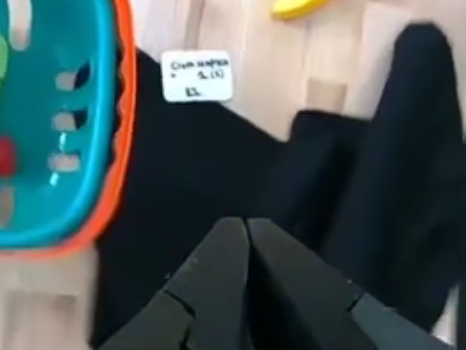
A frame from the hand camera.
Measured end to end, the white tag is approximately 5.0 centimeters.
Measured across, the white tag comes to 3.5 centimeters.
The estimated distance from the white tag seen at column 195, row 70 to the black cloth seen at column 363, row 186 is 13.9 centimeters.
